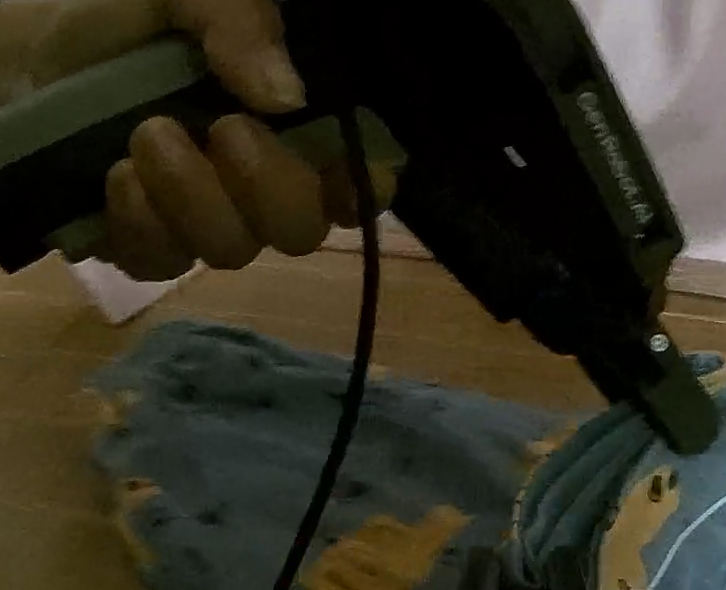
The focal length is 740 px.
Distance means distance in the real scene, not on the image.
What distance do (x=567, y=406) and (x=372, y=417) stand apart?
10.3 cm

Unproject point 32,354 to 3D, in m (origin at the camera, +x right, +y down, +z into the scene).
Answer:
(-0.217, 0.032, 0.452)

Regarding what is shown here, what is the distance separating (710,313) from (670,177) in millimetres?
100

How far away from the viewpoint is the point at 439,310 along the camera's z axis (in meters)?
0.46

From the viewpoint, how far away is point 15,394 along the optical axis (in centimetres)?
41.5

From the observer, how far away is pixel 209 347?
39.8 centimetres

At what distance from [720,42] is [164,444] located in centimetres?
38.7

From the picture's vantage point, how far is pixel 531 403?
0.38m

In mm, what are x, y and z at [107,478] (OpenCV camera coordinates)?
(-123, 81, 330)

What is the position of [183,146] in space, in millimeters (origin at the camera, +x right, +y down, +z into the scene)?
(-43, -35, 170)

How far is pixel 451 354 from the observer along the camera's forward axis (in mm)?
421

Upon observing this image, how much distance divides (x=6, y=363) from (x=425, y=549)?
30.6cm

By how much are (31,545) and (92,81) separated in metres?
0.23

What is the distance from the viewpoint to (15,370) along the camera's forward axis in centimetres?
43.7

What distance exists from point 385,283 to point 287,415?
14.8 cm

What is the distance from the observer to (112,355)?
0.44 metres

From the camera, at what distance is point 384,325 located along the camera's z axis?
17.68 inches

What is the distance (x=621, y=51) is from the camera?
42.4 centimetres
